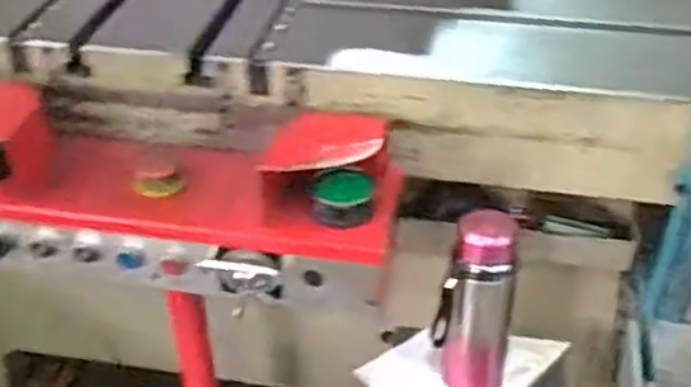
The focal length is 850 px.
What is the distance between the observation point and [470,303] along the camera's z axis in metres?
0.98

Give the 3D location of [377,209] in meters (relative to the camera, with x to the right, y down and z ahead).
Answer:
(0.038, 0.020, 0.999)

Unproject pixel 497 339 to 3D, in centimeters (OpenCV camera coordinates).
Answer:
(18.2, 17.5, 101.3)

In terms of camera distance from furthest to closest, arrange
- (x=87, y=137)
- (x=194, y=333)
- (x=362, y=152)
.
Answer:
(x=194, y=333)
(x=87, y=137)
(x=362, y=152)

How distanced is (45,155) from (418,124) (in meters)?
0.44

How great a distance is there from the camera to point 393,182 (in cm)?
100.6

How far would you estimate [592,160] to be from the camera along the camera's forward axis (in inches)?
38.71

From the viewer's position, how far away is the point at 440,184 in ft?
3.58

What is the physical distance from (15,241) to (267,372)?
0.56m

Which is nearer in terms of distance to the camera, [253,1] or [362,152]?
[362,152]

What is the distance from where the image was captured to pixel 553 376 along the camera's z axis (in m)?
1.06

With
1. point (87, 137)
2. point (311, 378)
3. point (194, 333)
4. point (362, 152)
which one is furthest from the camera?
point (311, 378)

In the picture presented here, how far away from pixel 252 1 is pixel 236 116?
14.0 cm

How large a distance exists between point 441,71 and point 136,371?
0.94m

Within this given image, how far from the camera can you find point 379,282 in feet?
3.46

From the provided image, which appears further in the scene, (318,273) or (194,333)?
(194,333)

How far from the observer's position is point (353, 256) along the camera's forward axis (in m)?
1.02

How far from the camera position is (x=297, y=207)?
37.89 inches

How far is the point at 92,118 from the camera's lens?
974mm

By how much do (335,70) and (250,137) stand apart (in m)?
0.13

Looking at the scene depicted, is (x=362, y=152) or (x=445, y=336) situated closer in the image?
(x=362, y=152)

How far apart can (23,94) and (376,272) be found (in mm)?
527

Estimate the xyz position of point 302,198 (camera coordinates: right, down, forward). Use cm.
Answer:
(-4.8, 0.6, 96.2)
